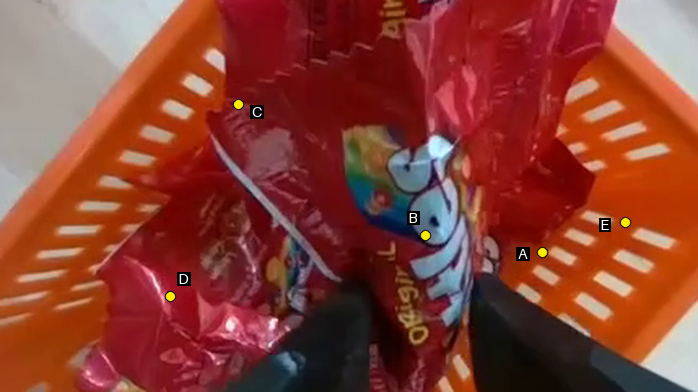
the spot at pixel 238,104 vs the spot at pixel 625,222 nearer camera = spot at pixel 238,104
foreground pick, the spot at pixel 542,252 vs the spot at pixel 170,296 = spot at pixel 170,296
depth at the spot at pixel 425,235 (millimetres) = 85
